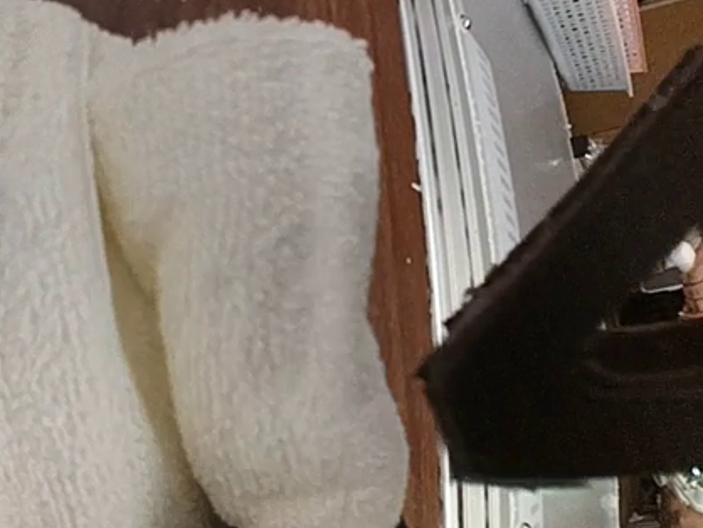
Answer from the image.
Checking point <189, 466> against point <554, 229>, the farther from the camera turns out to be point <189, 466>.
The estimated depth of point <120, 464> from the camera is 7 cm.
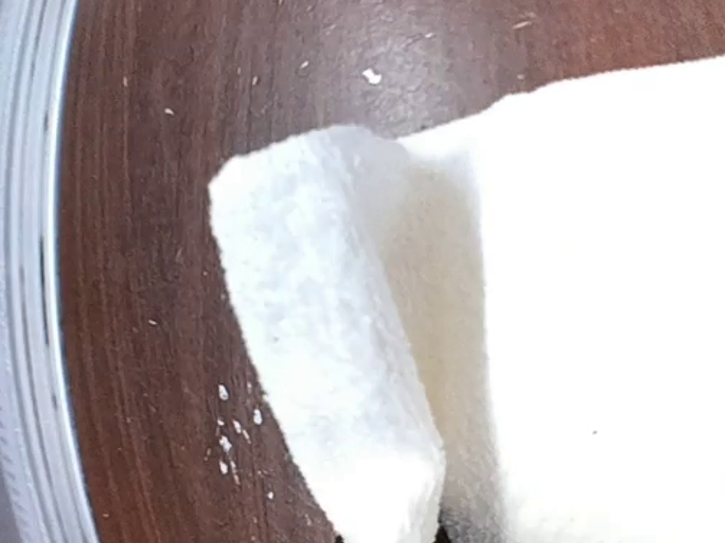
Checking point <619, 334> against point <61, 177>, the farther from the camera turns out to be point <61, 177>.
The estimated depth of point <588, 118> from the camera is 8 cm.
